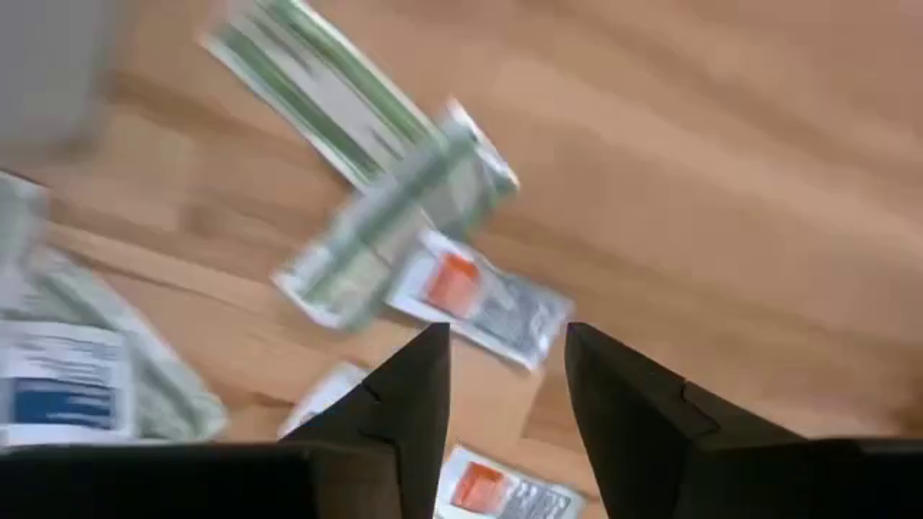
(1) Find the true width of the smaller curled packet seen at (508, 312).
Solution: 1.1 inches
